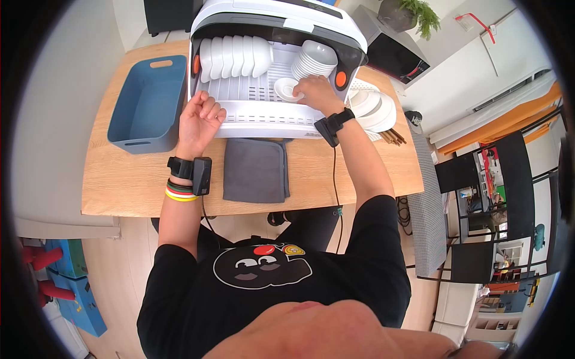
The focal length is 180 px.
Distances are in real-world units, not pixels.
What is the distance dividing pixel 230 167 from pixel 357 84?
1.515 ft

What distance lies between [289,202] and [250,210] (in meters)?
0.092

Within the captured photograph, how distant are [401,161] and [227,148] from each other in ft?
1.996

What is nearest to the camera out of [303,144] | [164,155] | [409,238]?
[164,155]

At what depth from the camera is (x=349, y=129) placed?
33.7 centimetres

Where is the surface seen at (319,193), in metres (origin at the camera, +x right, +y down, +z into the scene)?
(0.064, 0.036, 0.462)

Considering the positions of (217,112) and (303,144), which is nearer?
(217,112)

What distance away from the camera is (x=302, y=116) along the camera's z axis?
45.5cm

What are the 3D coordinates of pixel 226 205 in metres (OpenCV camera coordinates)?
(-0.146, 0.058, 0.380)

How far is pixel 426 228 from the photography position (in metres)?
1.211

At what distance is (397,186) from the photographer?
22.43 inches

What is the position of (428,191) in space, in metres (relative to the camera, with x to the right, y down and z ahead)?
(1.135, 0.103, 1.248)

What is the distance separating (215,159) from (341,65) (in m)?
0.401

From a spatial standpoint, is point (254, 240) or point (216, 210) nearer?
point (216, 210)

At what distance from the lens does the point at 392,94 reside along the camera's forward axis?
69.9 cm

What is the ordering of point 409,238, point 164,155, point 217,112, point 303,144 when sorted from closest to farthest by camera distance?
point 217,112 → point 164,155 → point 303,144 → point 409,238

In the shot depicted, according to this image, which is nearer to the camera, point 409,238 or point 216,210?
point 216,210

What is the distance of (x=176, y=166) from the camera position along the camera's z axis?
11.14 inches

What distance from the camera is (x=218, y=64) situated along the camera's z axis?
1.074ft

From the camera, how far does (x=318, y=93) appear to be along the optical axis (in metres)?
0.358

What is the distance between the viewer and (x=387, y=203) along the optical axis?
291mm

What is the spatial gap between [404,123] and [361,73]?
298mm

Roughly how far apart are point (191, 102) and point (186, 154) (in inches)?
3.64
